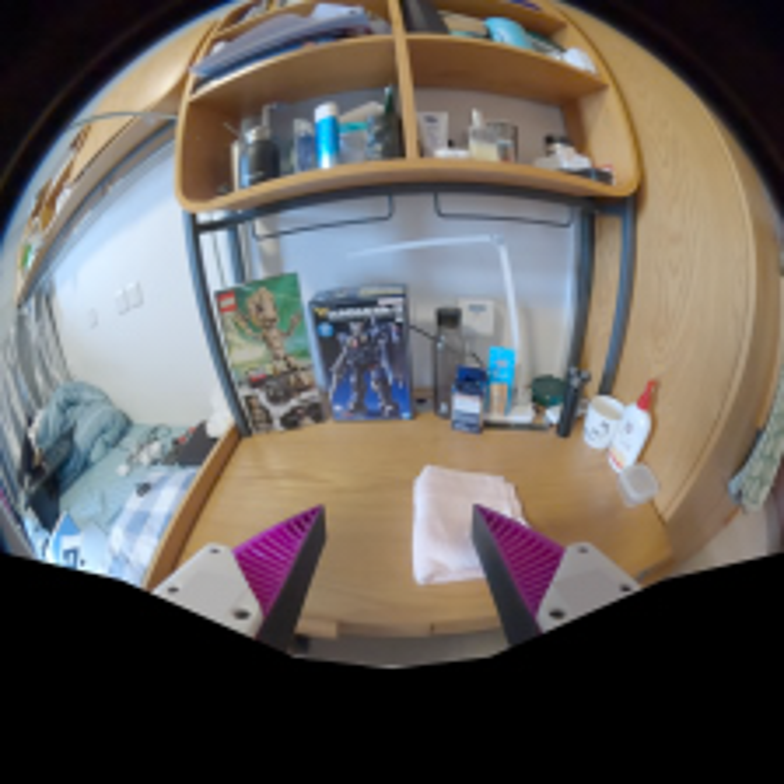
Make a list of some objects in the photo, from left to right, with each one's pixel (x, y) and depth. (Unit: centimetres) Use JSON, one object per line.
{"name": "clear plastic container", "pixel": [351, 134], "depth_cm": 36.9}
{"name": "blue robot model box", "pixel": [362, 334], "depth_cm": 61.2}
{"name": "wooden shelf", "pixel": [376, 173], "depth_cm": 38.3}
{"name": "white folded cloth", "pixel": [442, 498], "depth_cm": 46.8}
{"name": "clear water bottle", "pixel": [449, 320], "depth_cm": 62.1}
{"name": "white desk lamp", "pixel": [519, 411], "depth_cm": 68.8}
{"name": "white mug", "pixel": [603, 414], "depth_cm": 53.0}
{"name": "white bottle", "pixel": [628, 442], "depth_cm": 46.0}
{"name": "clear plastic container", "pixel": [638, 484], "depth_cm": 41.2}

